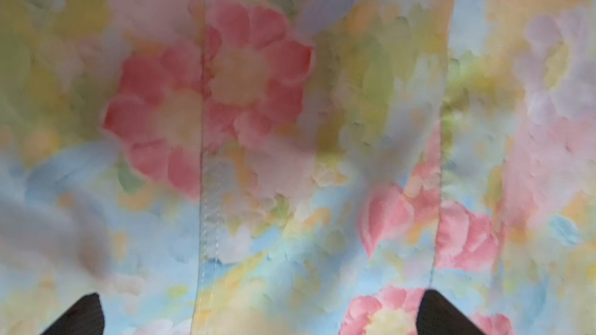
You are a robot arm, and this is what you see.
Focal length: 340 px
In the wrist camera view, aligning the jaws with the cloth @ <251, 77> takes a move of 0 centimeters to the left and 5 centimeters up.
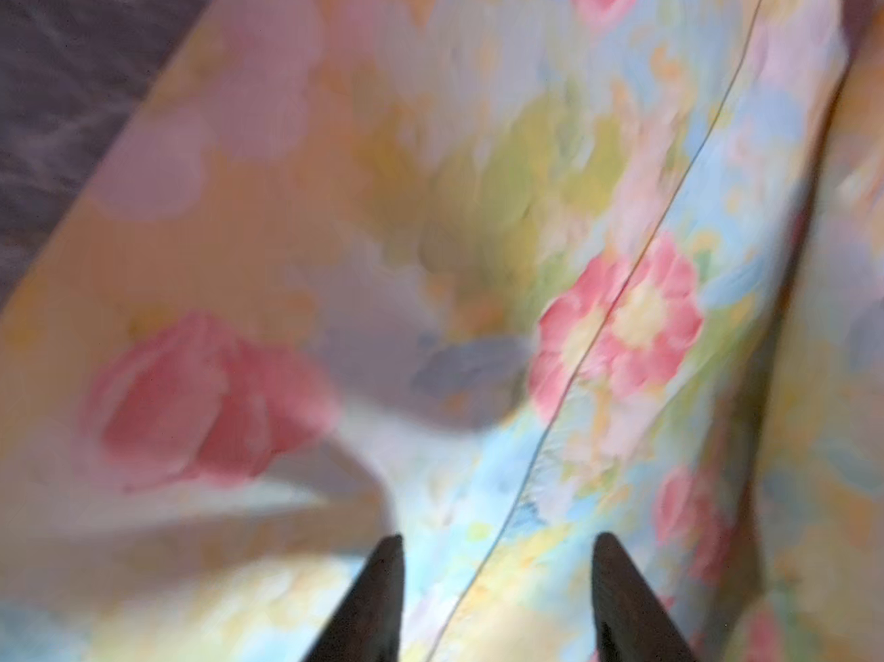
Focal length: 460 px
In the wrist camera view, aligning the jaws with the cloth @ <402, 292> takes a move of 2 centimeters to the left and 5 centimeters up.
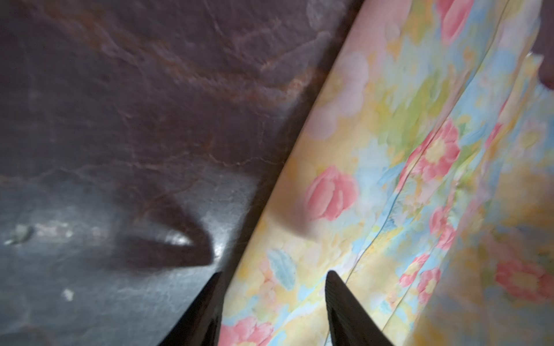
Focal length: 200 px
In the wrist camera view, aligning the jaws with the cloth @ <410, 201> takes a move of 11 centimeters to the right and 0 centimeters up.
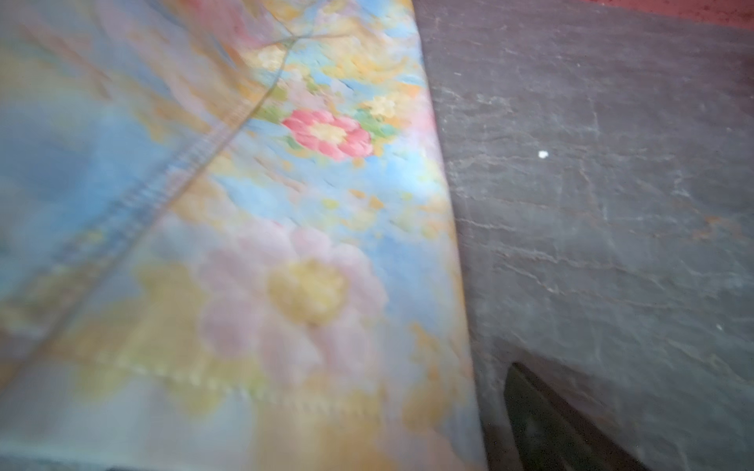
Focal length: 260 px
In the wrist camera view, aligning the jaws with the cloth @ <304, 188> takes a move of 3 centimeters to the left and 5 centimeters up.
